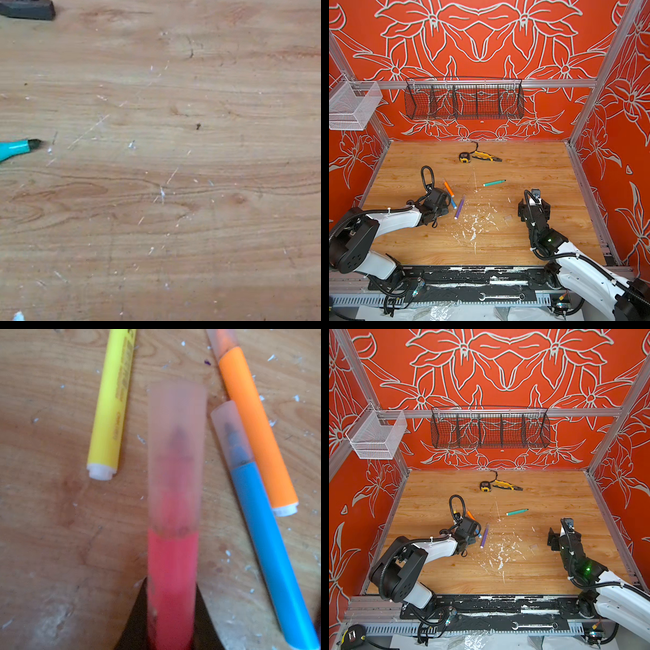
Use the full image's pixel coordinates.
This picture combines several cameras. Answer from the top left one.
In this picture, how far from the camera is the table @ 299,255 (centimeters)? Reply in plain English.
The z-distance from the camera to the table @ 299,255 is 24.6 cm.
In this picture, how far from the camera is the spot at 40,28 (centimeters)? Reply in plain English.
The z-distance from the camera to the spot at 40,28 is 38.8 cm.
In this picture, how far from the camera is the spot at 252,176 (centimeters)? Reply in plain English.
The z-distance from the camera to the spot at 252,176 is 28.2 cm.
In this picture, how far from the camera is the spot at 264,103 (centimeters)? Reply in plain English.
The z-distance from the camera to the spot at 264,103 is 32.4 cm.
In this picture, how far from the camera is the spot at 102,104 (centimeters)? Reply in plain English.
The z-distance from the camera to the spot at 102,104 is 32.9 cm.
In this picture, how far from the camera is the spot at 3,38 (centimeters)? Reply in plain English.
The z-distance from the camera to the spot at 3,38 is 38.0 cm.
